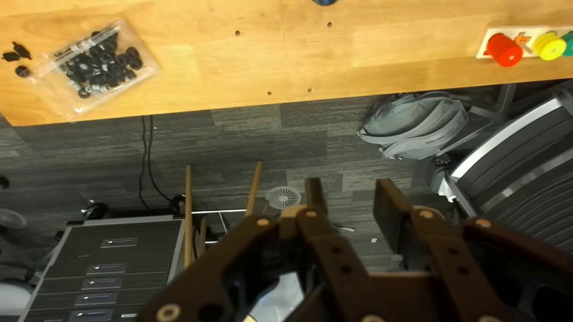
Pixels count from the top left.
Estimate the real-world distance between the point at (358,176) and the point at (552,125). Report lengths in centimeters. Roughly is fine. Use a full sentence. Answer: A straight line from the point at (358,176) to the point at (552,125) would be 105 cm long.
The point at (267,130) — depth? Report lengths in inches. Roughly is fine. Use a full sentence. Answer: The depth of the point at (267,130) is 69 in.
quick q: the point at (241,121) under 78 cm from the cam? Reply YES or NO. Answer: NO
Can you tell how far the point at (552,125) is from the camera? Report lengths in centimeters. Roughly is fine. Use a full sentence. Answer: Measured from the camera, the point at (552,125) is 104 cm away.
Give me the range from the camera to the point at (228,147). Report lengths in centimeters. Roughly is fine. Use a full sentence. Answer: The point at (228,147) appears at a camera distance of 183 cm.
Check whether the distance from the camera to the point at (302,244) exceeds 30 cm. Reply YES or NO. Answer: NO
